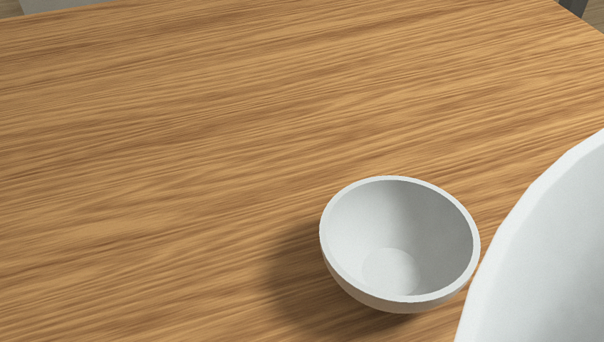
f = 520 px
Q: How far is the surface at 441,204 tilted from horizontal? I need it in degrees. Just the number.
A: 82
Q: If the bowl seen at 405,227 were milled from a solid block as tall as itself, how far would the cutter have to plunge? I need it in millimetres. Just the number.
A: 37
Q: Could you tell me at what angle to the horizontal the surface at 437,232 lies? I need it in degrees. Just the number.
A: 55
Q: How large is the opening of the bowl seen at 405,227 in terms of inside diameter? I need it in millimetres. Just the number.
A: 77
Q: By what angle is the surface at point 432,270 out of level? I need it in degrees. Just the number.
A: 42
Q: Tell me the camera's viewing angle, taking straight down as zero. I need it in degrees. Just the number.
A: 45
